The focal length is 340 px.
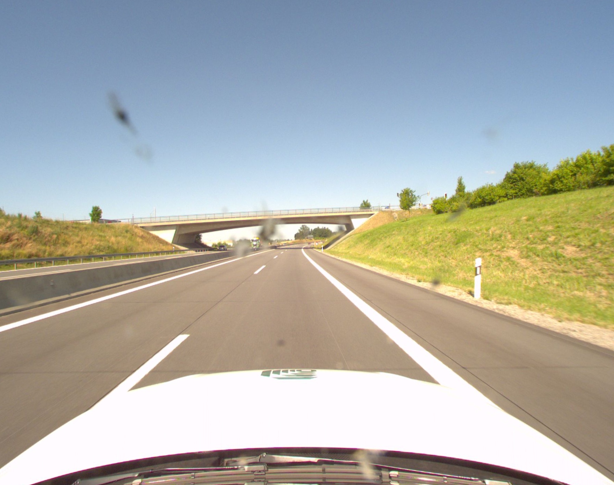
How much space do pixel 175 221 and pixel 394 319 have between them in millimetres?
76208

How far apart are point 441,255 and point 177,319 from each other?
2014 cm

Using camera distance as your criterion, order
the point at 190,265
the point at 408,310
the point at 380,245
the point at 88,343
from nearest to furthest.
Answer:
the point at 88,343 → the point at 408,310 → the point at 190,265 → the point at 380,245

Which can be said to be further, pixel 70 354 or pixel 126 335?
pixel 126 335

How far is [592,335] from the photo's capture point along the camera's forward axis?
5.70 m

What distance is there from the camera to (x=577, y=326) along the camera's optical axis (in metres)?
6.27

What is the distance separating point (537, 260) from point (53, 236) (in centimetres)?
4474

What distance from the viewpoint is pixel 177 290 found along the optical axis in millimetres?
10780

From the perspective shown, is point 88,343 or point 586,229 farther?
point 586,229

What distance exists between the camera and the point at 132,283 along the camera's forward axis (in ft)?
42.9

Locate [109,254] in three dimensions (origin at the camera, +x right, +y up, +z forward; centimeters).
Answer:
(-2266, -139, 3725)

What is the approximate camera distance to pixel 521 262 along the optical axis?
15.2 meters

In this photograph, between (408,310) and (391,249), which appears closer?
(408,310)

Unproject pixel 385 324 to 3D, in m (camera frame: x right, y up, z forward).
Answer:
(1.46, -1.52, 6.54)

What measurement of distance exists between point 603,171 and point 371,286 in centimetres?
1726

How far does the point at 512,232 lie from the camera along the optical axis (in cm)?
1866

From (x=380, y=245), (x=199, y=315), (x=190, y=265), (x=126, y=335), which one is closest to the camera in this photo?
(x=126, y=335)

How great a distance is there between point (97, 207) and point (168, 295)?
2617 inches

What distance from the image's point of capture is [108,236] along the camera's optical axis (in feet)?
162

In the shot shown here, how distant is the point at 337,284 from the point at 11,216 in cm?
4281

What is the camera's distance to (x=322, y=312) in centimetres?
740

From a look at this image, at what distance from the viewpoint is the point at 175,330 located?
5.86 m

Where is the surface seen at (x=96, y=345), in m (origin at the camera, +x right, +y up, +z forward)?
(-3.19, -1.53, 4.90)
